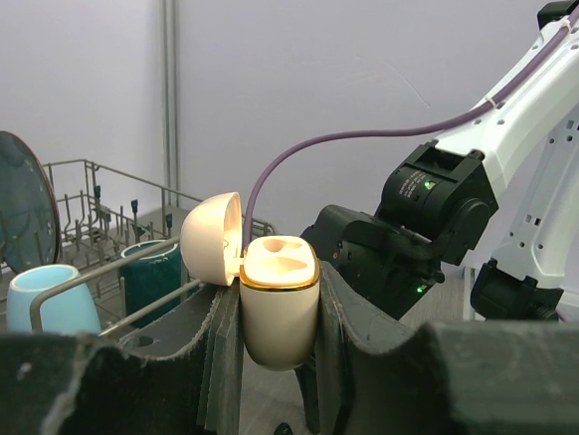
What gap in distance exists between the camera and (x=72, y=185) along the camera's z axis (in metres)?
0.75

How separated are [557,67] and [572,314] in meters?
0.51

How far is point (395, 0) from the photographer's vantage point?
2.252ft

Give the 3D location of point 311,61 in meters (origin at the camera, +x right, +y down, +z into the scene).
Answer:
(0.045, -0.311, 0.778)

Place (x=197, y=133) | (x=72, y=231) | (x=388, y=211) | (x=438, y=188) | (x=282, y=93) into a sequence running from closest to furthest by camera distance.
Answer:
1. (x=438, y=188)
2. (x=388, y=211)
3. (x=72, y=231)
4. (x=282, y=93)
5. (x=197, y=133)

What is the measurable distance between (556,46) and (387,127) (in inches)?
16.63

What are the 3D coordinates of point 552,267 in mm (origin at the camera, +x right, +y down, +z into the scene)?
(284, 54, 417)

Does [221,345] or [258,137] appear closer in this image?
[221,345]

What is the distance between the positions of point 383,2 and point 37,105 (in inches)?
24.89

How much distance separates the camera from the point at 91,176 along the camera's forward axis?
0.78 meters

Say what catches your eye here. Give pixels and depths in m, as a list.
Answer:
- cream charging case [280, 302]: 0.101 m
- lid [213, 240]: 0.099 m

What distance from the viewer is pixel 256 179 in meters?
0.91

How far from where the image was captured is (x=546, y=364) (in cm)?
3.2

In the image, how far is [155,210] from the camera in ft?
3.19

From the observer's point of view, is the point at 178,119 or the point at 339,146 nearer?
the point at 339,146

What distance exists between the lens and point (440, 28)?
2.200 feet

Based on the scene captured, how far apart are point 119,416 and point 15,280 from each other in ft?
1.32

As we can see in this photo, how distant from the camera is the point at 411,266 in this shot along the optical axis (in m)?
0.31
